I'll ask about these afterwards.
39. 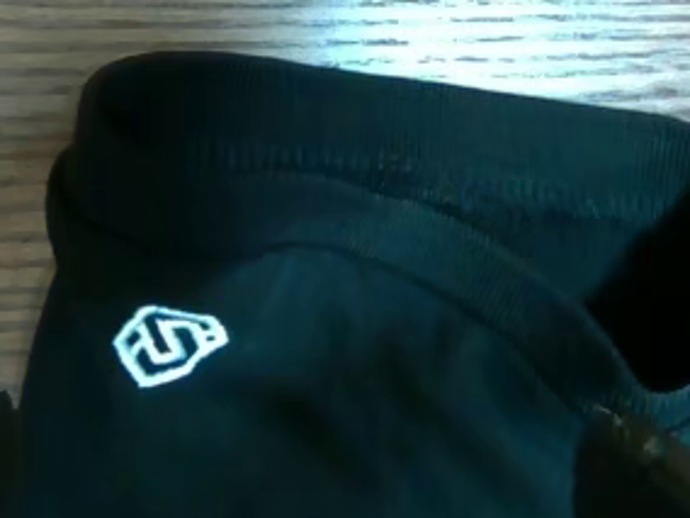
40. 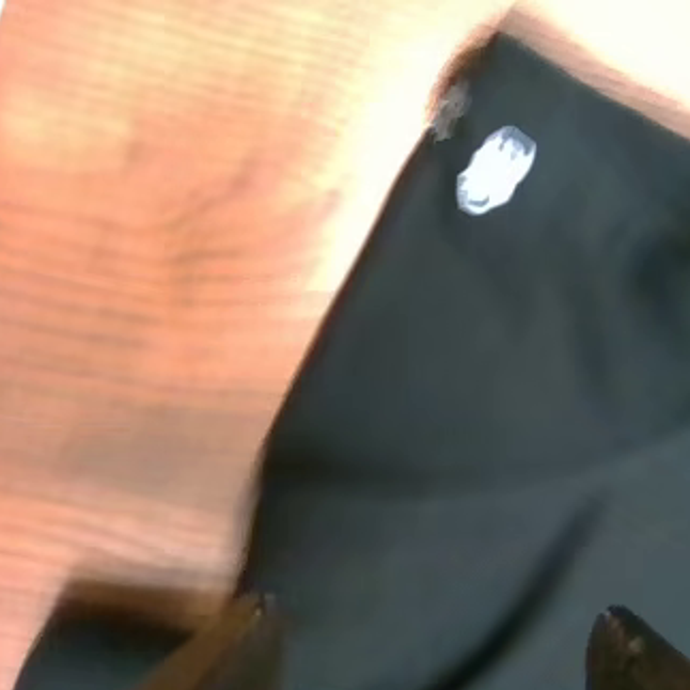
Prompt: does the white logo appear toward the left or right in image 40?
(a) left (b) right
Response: b

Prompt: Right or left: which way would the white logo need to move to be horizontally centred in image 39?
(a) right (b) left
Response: a

